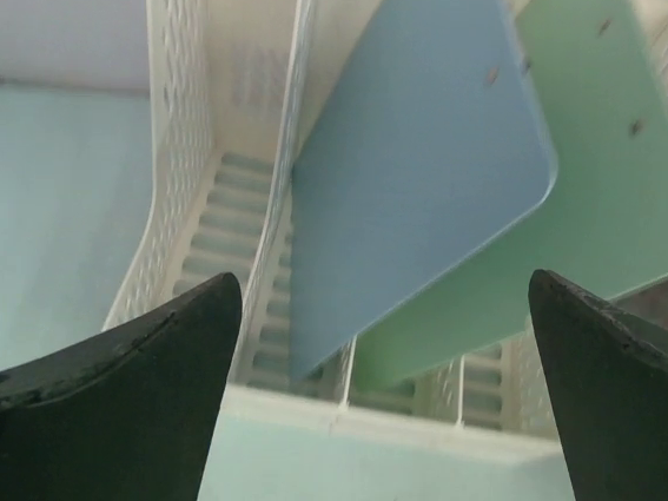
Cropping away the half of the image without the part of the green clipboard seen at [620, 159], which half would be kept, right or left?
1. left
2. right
2
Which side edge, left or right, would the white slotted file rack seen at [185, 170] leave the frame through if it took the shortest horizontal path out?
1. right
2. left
2
